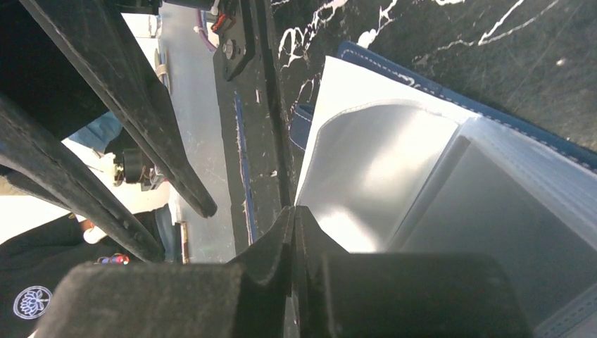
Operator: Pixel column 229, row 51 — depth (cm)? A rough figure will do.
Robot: 31 cm
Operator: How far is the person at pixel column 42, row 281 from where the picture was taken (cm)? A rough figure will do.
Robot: 89 cm
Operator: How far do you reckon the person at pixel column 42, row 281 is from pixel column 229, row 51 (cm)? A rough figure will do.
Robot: 100 cm
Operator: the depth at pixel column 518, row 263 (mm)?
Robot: 76 mm
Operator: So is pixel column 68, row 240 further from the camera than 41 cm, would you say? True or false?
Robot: true
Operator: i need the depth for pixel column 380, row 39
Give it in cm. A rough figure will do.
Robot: 15 cm
